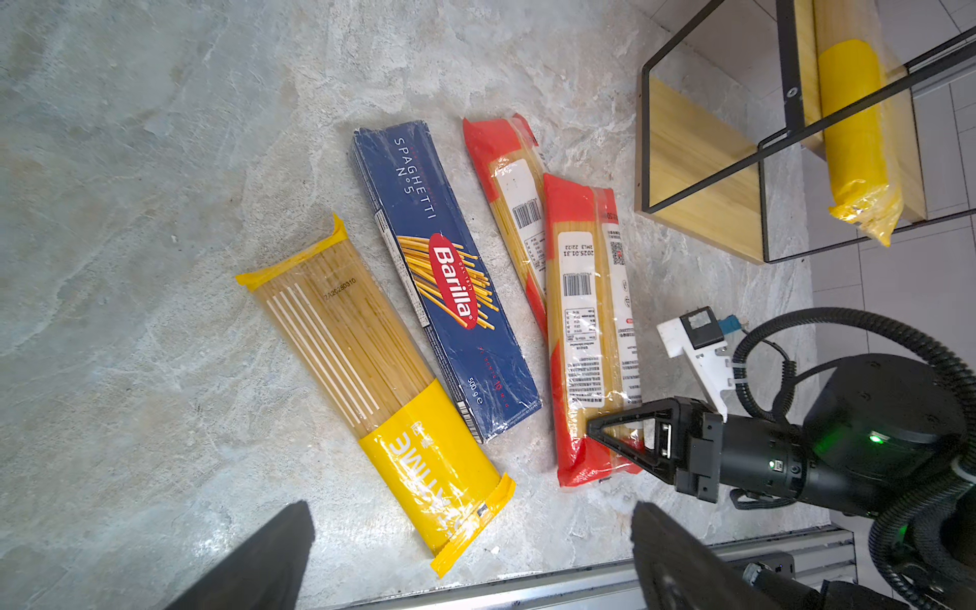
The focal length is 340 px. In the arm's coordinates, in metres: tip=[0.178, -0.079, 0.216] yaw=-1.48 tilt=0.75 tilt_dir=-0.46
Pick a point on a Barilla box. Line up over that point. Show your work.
Barilla box: pixel (442, 270)
Where the gripper would land: (367, 423)
Error right in the image: about 0.056 m
Error up in the image: about 0.118 m
Image right, in the arm's axes = (cos(yaw), sin(yaw)) = (cos(-1.48), sin(-1.48)) = (0.091, -0.996)
Image up, in the arm's axes = (-sin(yaw), cos(yaw)) = (0.996, 0.091)
Move = error right * image right + error up * image up = 0.056 * (0.091, -0.996) + 0.118 * (0.996, 0.091) = (0.123, -0.045) m
New position = tip + move = (0.178, -0.079) + (0.123, -0.045) = (0.301, -0.124) m
Distance to move = sqrt(0.123^2 + (-0.045)^2) = 0.131 m
Lined up already (within 0.02 m)? 0.131 >= 0.02, so no
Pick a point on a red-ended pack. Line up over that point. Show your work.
Red-ended pack: pixel (595, 367)
Where the gripper would land: (367, 423)
Error right in the image: about 0.217 m
Error up in the image: about 0.041 m
Image right, in the arm's axes = (cos(yaw), sin(yaw)) = (cos(-1.48), sin(-1.48)) = (0.091, -0.996)
Image up, in the arm's axes = (-sin(yaw), cos(yaw)) = (0.996, 0.091)
Move = error right * image right + error up * image up = 0.217 * (0.091, -0.996) + 0.041 * (0.996, 0.091) = (0.061, -0.212) m
New position = tip + move = (0.178, -0.079) + (0.061, -0.212) = (0.239, -0.291) m
Distance to move = sqrt(0.061^2 + (-0.212)^2) = 0.221 m
Lined up already (within 0.02 m)? 0.221 >= 0.02, so no
